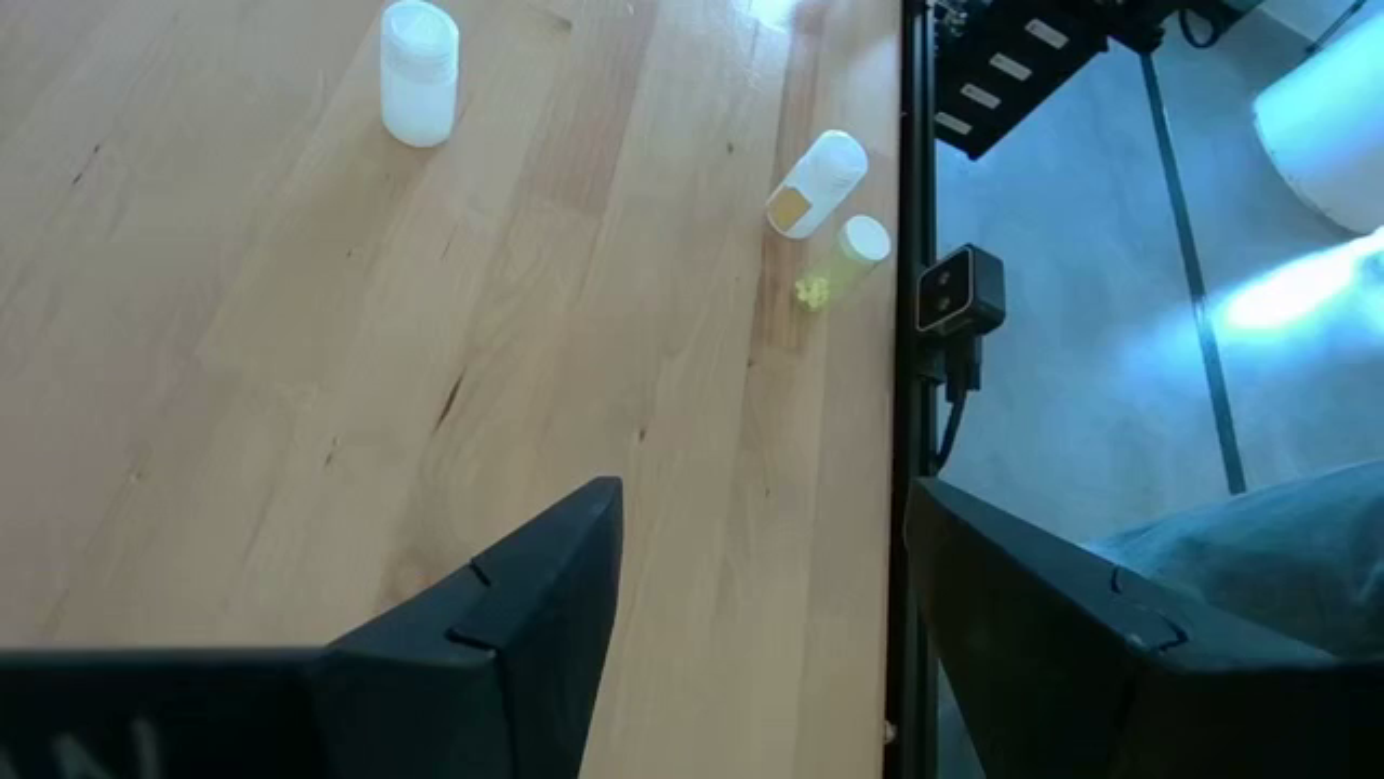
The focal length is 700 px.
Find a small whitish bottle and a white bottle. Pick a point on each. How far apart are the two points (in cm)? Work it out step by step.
Small whitish bottle: pixel (824, 176), depth ≈ 37.9 cm
White bottle: pixel (420, 40), depth ≈ 29.6 cm
Offset across the image ≈ 19.0 cm
Depth offset = 37.9 − 29.6 = 8.3 cm
Straight-line distance = √(offset across the image² + depth offset²) = √(19.0² + 8.3²) = 20.7 cm
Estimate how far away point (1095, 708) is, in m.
0.06
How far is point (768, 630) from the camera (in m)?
0.33
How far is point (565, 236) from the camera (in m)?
0.36
